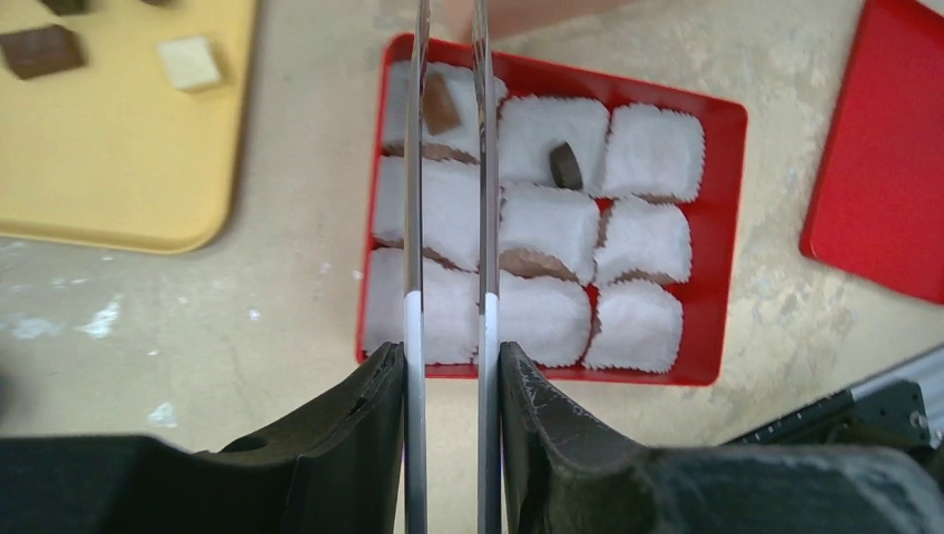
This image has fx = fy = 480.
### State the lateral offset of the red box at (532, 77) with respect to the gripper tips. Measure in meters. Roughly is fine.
right 0.04 meters

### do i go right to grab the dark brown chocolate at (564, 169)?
yes

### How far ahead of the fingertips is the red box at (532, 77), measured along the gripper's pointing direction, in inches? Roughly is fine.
9 inches

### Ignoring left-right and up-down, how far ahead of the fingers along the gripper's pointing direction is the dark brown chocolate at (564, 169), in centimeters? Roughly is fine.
20 centimeters

